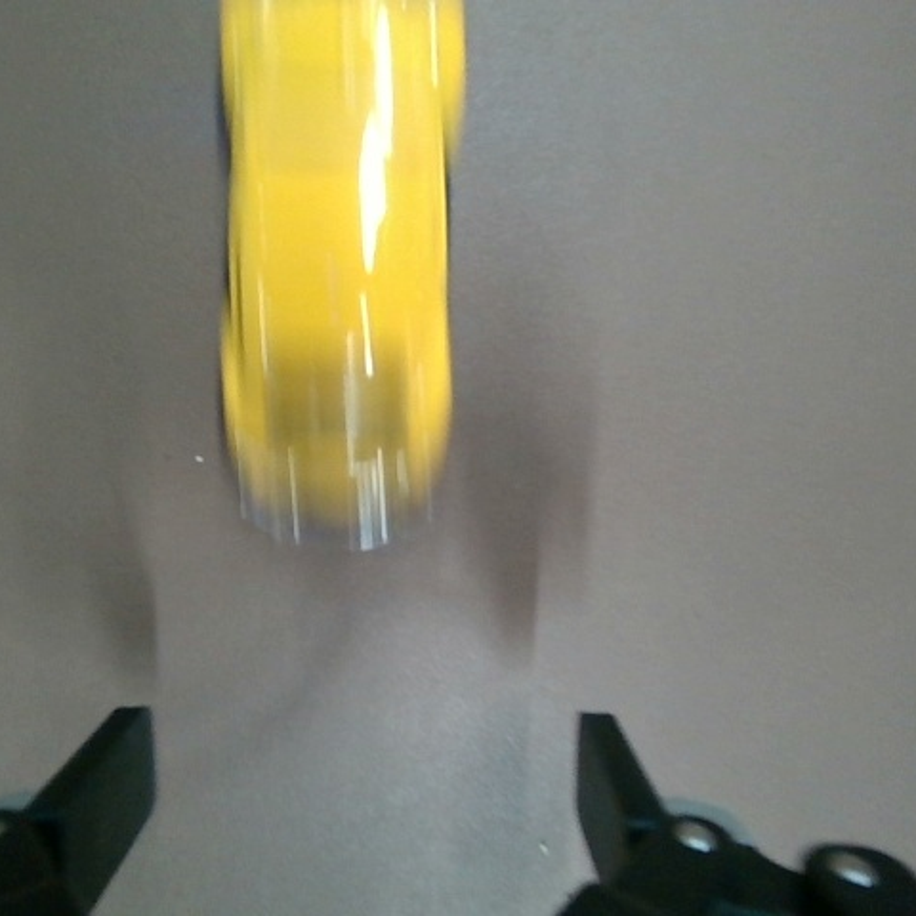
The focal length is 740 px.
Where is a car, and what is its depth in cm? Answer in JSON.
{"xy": [342, 90], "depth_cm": 13.0}
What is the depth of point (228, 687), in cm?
16.9
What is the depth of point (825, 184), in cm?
16.8
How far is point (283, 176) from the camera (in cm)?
13.1
